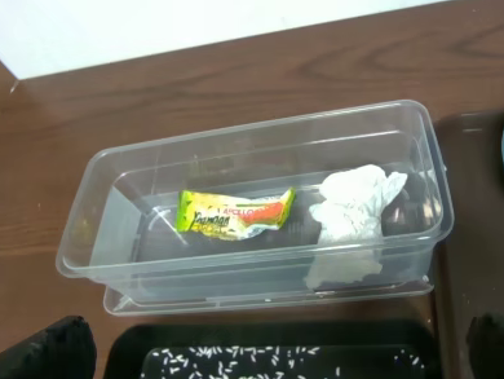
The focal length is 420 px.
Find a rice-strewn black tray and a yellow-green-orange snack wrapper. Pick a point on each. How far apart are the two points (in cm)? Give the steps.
Rice-strewn black tray: pixel (366, 355), depth ≈ 34.3 cm
Yellow-green-orange snack wrapper: pixel (225, 217), depth ≈ 42.5 cm
Difference in the image plane ≈ 16.5 cm
Depth difference = 42.5 - 34.3 = 8.2 cm
Distance = sqrt(difference in the image plane^2 + depth difference^2) = sqrt(16.5^2 + 8.2^2) = 18.4 cm
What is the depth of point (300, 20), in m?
0.614
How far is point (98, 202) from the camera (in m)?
0.403
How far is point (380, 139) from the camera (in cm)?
38.3
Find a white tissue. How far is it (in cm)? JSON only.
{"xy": [359, 189], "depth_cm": 39.3}
